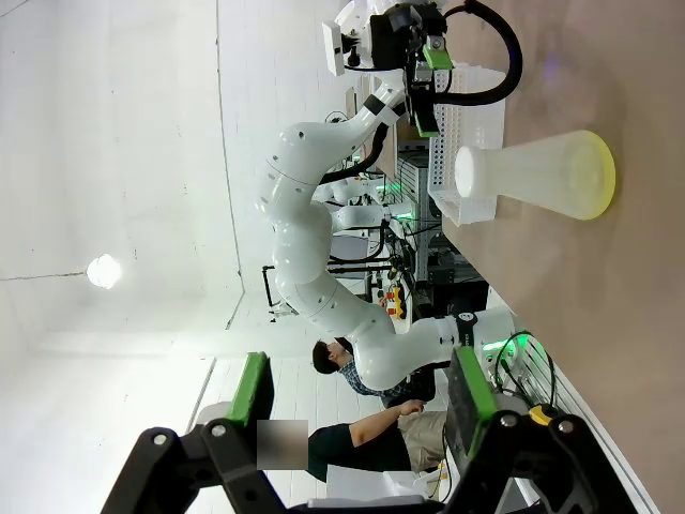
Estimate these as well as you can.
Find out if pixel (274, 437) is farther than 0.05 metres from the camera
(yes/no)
Yes.
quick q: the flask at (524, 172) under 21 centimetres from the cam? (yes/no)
No.
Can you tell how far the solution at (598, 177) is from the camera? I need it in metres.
0.35 metres from the camera.
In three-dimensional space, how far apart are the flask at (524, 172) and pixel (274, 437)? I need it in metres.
Somewhere around 0.35 metres.
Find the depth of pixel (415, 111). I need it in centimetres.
44 centimetres, roughly.
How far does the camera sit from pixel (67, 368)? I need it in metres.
Somewhere near 3.08 metres.
